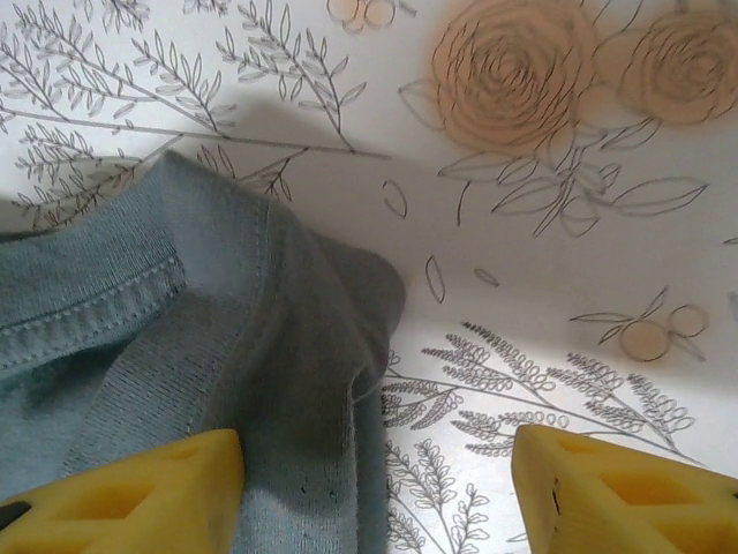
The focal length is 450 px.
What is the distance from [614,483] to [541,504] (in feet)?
0.050

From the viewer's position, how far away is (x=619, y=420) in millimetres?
118

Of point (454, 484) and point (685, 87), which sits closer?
point (685, 87)

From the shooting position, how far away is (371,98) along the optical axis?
4.82 inches

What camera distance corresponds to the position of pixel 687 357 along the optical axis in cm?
11.3

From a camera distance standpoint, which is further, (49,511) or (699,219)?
(699,219)

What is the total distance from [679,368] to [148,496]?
122mm

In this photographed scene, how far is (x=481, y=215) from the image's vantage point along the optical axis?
120 millimetres

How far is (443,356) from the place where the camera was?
0.412 ft

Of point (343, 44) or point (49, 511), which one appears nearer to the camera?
point (49, 511)

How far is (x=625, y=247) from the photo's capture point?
0.113 meters

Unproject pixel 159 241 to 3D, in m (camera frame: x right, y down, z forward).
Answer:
(-0.058, -0.009, 0.121)

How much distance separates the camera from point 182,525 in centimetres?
6.7

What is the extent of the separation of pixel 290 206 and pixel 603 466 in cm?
9.9

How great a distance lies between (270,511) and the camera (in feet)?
0.338

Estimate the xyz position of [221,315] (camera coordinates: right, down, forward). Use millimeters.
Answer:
(-38, 10, 113)

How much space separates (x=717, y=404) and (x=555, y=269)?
5.3 cm

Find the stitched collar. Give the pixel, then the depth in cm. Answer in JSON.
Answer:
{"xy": [92, 306], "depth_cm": 12.1}
